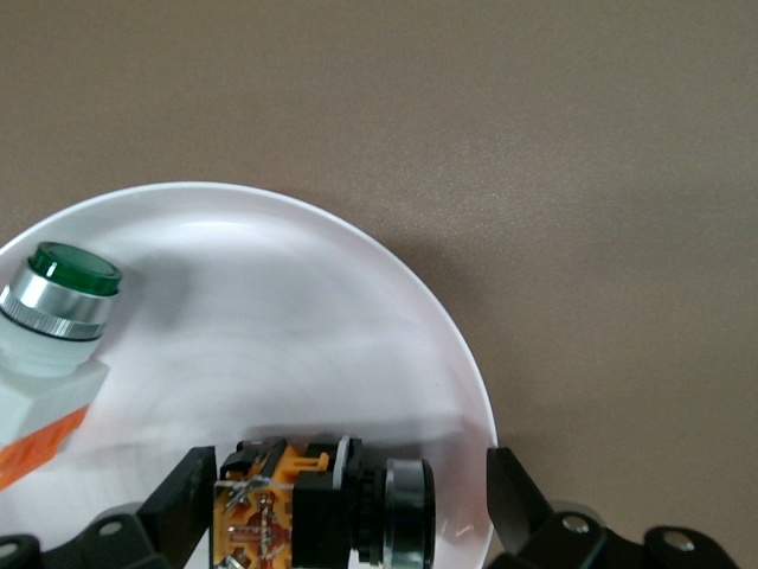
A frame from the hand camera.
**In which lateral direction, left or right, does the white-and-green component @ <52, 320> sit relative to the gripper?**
left

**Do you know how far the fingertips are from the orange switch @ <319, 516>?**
1.3 inches

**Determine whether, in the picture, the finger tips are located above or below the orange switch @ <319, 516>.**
above

